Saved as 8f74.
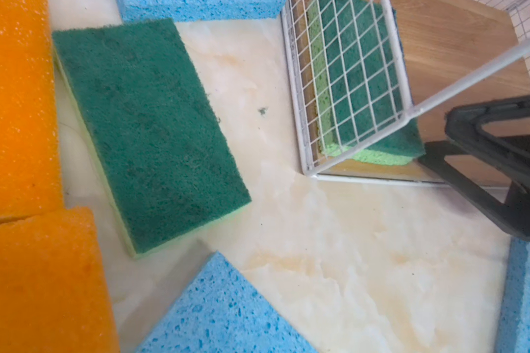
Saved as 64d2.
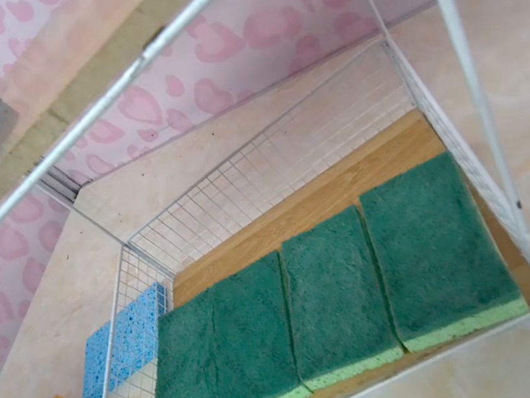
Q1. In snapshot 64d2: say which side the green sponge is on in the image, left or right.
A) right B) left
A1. A

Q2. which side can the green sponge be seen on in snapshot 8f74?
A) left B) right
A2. A

